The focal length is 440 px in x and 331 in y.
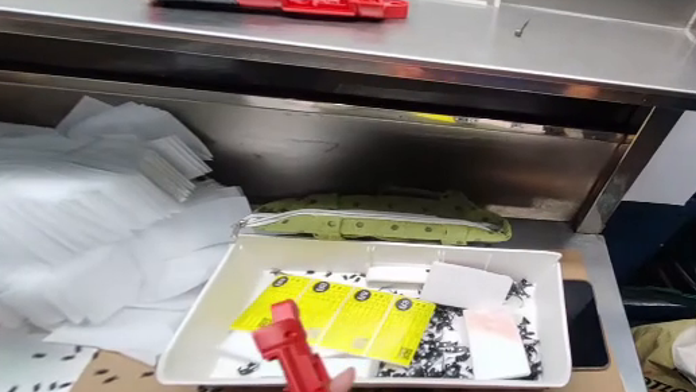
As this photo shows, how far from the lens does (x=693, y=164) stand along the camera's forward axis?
1.551 ft

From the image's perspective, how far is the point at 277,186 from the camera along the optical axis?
713 millimetres

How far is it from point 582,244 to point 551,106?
0.950ft

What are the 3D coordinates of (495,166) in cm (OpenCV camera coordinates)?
(19.7, -5.4, 58.8)

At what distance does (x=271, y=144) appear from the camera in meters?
0.65

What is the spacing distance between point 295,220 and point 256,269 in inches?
5.81

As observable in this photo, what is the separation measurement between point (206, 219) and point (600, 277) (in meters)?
0.53

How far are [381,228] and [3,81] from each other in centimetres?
44.6

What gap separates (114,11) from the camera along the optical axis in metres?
0.36

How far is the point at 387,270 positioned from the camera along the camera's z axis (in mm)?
577

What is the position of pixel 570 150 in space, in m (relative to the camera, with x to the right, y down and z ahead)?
(0.277, -0.078, 0.514)

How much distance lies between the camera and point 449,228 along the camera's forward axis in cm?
51.8

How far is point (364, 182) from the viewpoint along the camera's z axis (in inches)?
26.25

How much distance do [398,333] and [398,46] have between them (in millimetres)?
402

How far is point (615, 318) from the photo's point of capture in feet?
1.64

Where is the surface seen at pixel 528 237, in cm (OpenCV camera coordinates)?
(27.0, 8.9, 64.5)

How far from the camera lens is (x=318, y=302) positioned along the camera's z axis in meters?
0.57

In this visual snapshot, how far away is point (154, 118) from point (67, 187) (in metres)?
0.14
